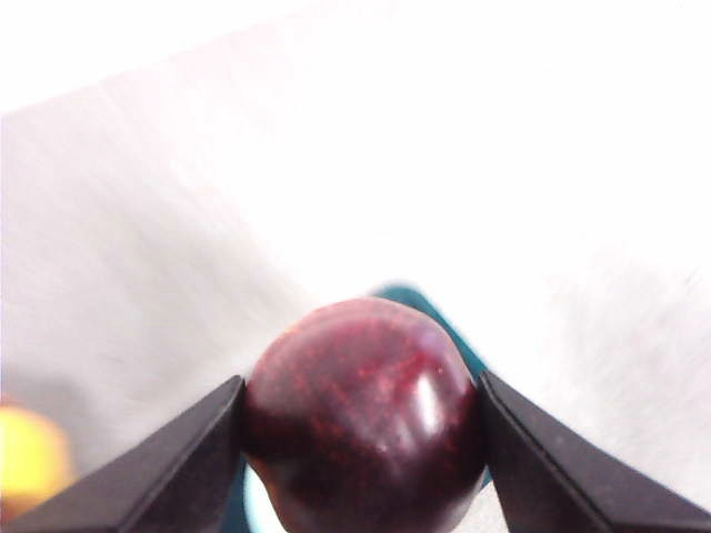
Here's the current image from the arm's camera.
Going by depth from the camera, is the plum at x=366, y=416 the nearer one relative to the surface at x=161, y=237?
yes
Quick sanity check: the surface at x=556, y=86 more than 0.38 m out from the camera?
yes
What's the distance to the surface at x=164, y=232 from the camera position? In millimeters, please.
About 423 mm from the camera.
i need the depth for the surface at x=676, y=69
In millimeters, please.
Approximately 622 mm.
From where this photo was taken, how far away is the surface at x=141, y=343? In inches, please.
Approximately 14.8 in.
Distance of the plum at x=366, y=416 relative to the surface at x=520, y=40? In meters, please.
0.618 m or so.
